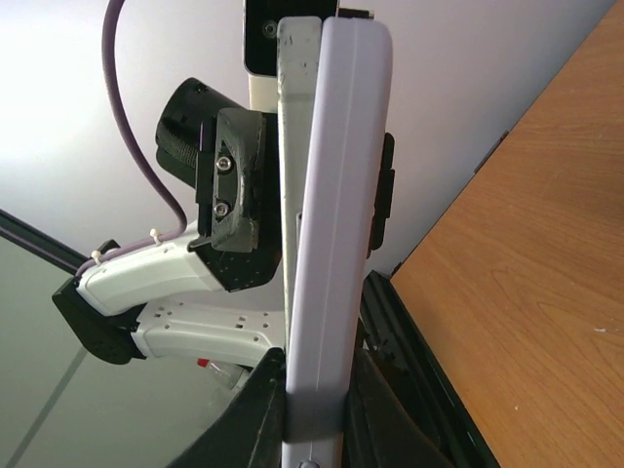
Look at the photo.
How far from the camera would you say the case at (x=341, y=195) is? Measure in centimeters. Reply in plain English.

In this image, the depth of the case at (x=341, y=195) is roughly 7.3 centimetres.

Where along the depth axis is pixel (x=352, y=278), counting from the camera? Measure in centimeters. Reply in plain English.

The estimated depth of pixel (x=352, y=278) from the camera is 7.6 centimetres.

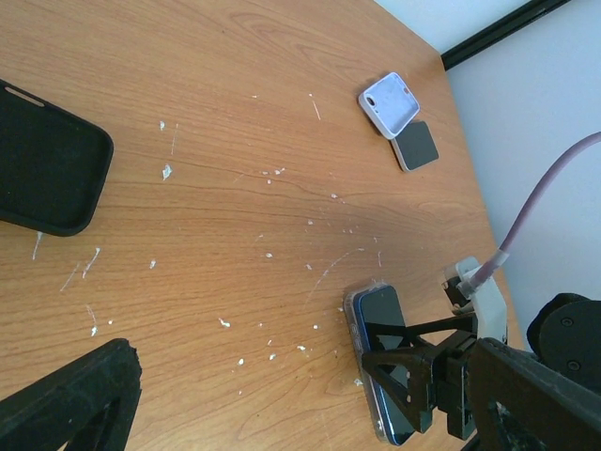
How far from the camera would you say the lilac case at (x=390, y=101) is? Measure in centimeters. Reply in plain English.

In this image, the depth of the lilac case at (x=390, y=101) is roughly 55.4 centimetres.

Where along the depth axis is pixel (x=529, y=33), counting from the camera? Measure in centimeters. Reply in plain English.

The estimated depth of pixel (x=529, y=33) from the camera is 74.5 centimetres.

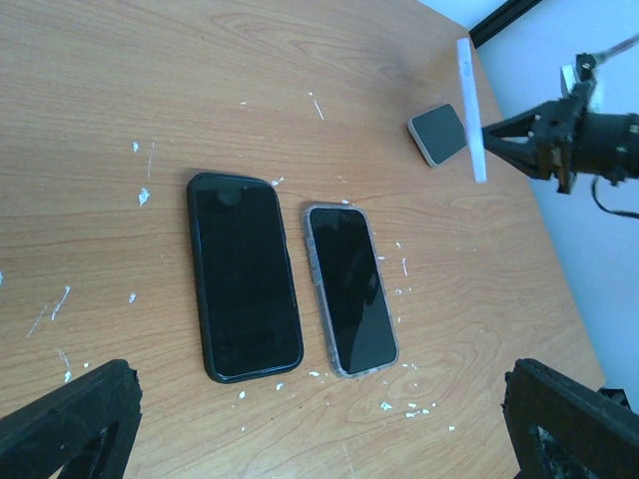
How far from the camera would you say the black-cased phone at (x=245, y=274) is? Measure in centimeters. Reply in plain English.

In this image, the depth of the black-cased phone at (x=245, y=274) is roughly 28.6 centimetres.

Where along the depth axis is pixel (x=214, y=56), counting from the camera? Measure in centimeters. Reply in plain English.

The estimated depth of pixel (x=214, y=56) from the camera is 34.9 centimetres.

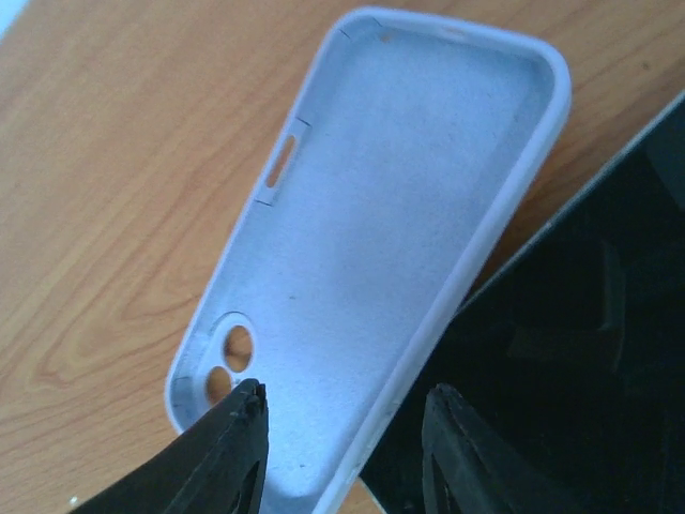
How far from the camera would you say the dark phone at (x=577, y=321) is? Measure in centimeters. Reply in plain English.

In this image, the depth of the dark phone at (x=577, y=321) is roughly 10.0 centimetres.

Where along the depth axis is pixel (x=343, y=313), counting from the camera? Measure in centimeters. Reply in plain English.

The estimated depth of pixel (x=343, y=313) from the camera is 12.5 centimetres.

